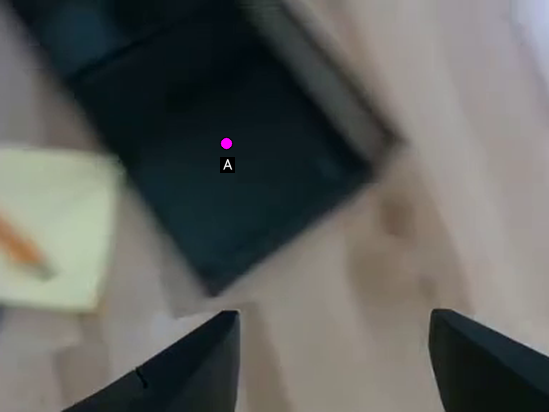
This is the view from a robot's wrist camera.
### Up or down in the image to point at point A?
up

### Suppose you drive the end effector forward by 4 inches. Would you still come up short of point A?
yep

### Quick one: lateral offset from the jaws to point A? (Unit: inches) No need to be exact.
left 2 inches

